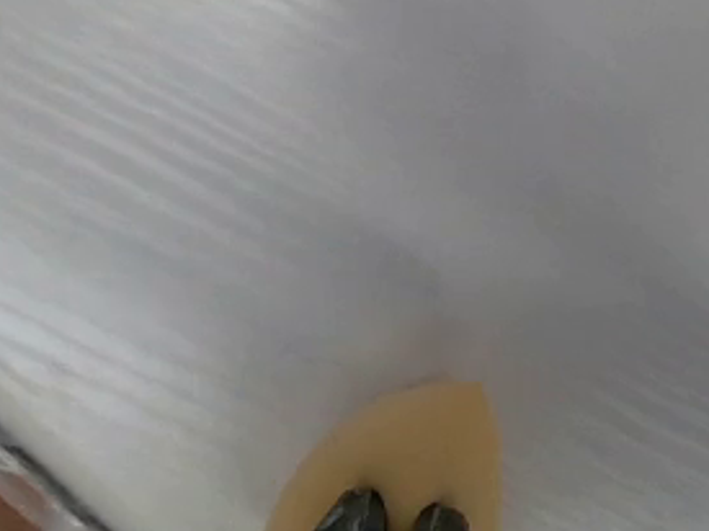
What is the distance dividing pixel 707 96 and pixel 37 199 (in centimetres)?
11.1

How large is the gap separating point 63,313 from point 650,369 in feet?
0.339

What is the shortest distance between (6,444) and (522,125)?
106 mm

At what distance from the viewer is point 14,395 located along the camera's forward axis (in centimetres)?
18.3

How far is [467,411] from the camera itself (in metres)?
0.178

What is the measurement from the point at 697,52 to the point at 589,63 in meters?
0.018

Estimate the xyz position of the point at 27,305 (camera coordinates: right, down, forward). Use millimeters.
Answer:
(-56, 7, 179)

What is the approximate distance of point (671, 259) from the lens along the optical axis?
17.2cm

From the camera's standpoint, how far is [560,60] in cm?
16.6

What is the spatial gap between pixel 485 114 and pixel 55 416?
0.092 m

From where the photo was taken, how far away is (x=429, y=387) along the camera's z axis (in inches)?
7.05

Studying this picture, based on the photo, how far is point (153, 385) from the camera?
0.182 meters

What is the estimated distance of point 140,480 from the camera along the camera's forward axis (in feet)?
0.610

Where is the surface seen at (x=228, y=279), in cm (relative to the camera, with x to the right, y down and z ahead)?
(-2.1, 0.3, 17.7)

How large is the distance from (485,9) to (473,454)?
0.246ft

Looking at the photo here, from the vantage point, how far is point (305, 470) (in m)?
0.183

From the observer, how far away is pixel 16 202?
0.175 m

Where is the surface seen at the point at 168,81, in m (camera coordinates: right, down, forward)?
(-0.029, -0.029, 0.170)
